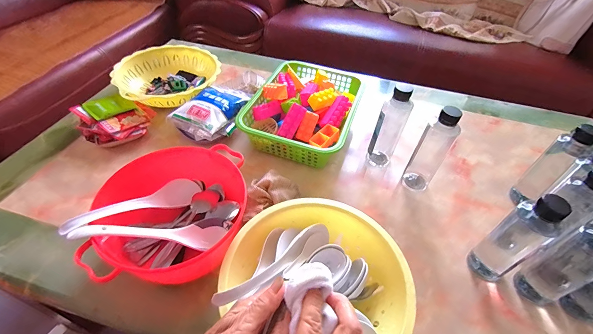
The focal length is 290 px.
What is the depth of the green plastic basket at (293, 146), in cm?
66.5
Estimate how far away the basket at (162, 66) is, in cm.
74.0
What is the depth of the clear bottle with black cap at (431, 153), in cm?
54.1
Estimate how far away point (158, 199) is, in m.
0.44
